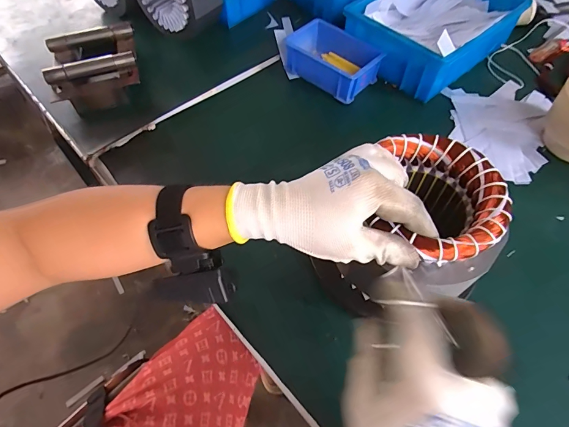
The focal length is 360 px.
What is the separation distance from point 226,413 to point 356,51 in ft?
2.036

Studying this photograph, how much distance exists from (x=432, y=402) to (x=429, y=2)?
75.8 centimetres

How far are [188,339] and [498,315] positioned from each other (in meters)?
0.441

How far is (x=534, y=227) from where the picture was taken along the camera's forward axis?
1.481 feet

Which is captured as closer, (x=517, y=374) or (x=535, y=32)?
(x=517, y=374)

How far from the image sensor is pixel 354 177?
0.840 feet

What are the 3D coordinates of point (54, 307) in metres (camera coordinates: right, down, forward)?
(-0.824, 0.336, 1.287)

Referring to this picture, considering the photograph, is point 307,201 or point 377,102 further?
point 377,102

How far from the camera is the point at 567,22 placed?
0.732 metres

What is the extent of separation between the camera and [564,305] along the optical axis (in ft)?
1.314

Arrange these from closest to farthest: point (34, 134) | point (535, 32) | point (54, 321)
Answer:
point (535, 32) → point (54, 321) → point (34, 134)

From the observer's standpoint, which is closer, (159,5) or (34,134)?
(159,5)

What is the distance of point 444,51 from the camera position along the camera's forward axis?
0.512m

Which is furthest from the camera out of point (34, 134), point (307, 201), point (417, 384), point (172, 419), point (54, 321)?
point (34, 134)

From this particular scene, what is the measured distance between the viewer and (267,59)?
2.088ft

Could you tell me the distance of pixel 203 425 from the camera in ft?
1.659

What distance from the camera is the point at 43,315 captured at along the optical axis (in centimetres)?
126.8

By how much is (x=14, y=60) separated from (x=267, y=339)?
2.351ft

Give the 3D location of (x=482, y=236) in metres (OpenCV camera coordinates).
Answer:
(0.154, 0.018, 0.280)

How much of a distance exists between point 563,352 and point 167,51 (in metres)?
0.720

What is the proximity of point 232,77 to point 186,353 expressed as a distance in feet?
1.493

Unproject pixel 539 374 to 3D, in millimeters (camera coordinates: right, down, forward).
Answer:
(259, 163, 365)

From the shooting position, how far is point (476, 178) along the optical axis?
0.320m
